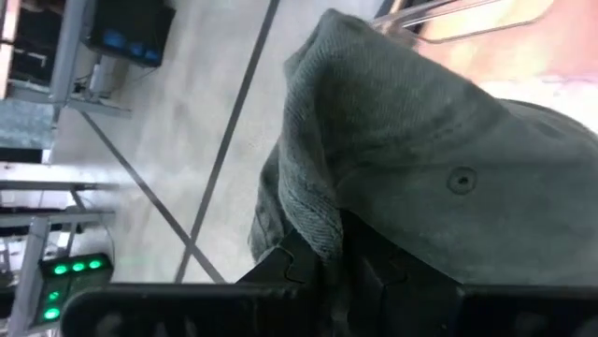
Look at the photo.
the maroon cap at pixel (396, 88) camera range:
not in view
grey-green hat pixel:
(439, 140)
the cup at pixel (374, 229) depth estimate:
no cup visible
farther-by point (221, 16) vs point (424, 45):
64.9in
